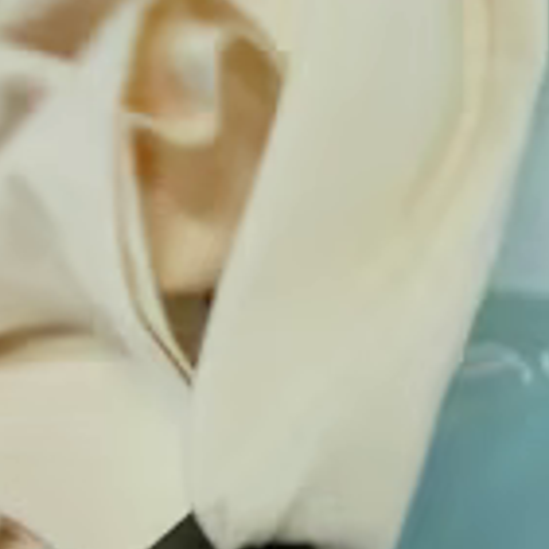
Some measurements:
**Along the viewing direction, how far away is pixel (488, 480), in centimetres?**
26.2

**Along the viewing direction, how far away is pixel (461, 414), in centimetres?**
26.2

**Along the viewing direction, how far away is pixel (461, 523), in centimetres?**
27.0

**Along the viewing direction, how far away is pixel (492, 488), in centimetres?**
26.2

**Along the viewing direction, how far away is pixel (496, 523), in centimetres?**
26.4

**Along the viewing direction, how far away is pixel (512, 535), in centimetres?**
26.2

